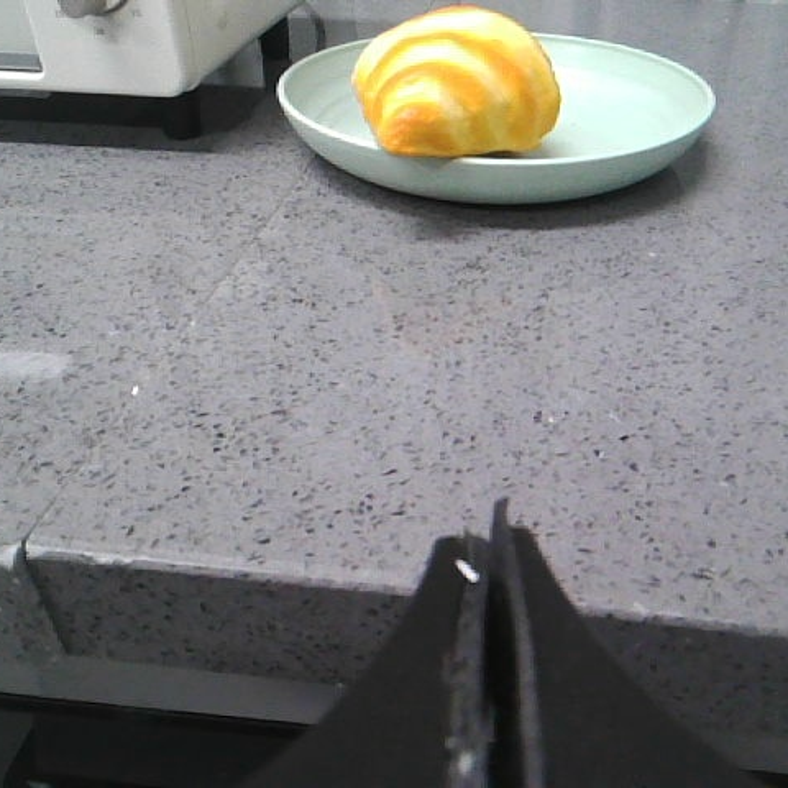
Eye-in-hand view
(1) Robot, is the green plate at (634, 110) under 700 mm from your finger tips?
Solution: yes
